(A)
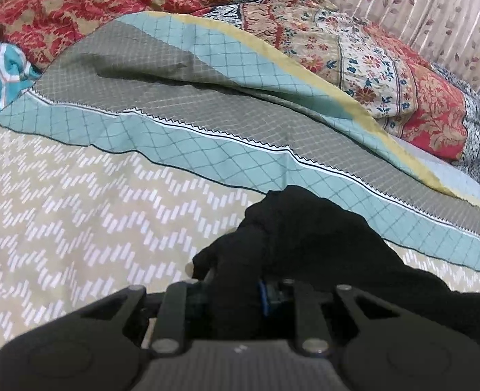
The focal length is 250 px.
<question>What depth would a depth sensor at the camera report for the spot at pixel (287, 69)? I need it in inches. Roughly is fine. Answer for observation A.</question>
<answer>approximately 15 in</answer>
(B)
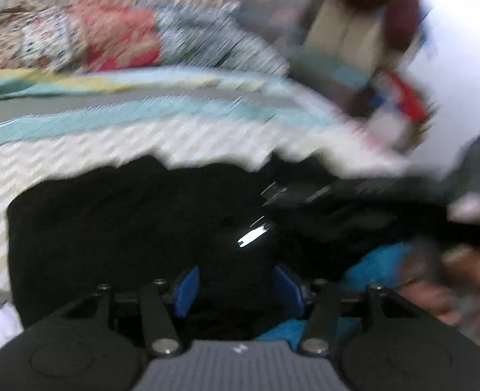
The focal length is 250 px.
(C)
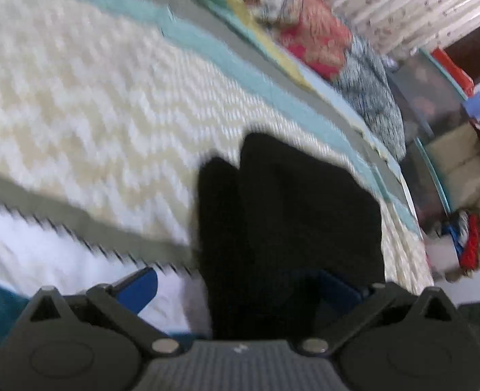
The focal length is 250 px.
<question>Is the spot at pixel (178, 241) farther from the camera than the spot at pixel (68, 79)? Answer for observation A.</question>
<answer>no</answer>
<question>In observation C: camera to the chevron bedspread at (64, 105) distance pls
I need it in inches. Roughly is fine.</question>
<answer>approximately 6 in</answer>
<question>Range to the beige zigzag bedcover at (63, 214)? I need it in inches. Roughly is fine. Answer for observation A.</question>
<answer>approximately 7 in</answer>
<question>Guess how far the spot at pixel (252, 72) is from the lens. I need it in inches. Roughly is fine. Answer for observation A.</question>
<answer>approximately 15 in</answer>
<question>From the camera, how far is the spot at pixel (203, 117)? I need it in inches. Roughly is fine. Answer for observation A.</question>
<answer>approximately 13 in</answer>
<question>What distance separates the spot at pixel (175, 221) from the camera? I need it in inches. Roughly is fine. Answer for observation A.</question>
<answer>approximately 8 in</answer>
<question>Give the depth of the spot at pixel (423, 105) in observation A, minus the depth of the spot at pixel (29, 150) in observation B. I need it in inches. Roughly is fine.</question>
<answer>5 in</answer>
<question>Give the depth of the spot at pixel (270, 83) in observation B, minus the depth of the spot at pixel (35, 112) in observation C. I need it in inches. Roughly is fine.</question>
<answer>25 in</answer>
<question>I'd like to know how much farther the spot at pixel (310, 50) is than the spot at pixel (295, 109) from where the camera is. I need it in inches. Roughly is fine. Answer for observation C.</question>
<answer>approximately 5 in</answer>
